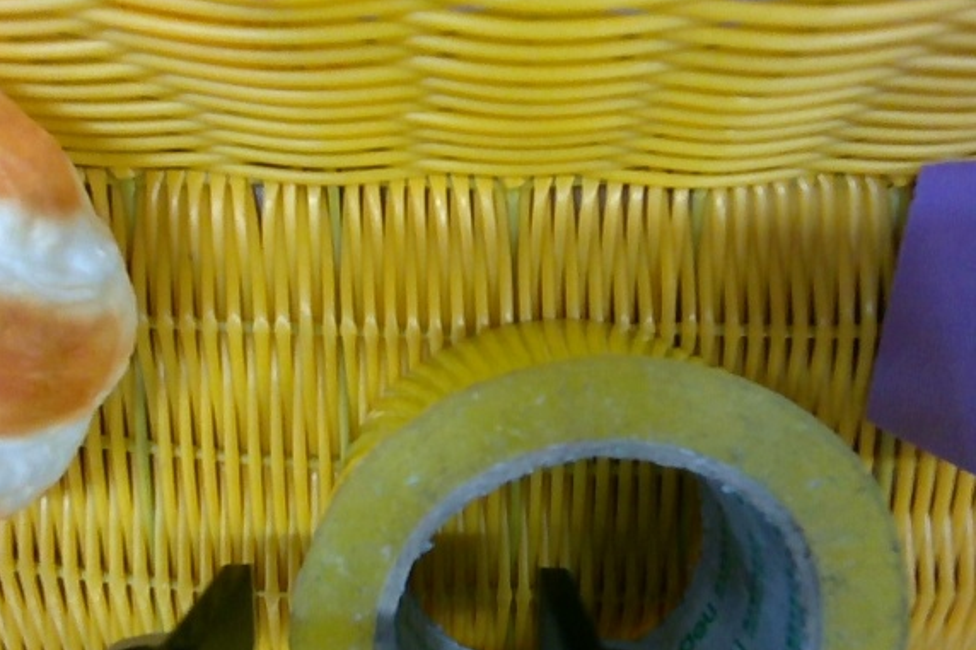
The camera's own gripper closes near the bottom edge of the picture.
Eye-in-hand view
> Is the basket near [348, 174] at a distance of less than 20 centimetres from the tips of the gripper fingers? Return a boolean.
true
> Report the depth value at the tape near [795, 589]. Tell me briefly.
12.4 centimetres or so.
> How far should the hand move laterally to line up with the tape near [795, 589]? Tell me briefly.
Roughly 7.9 centimetres right.
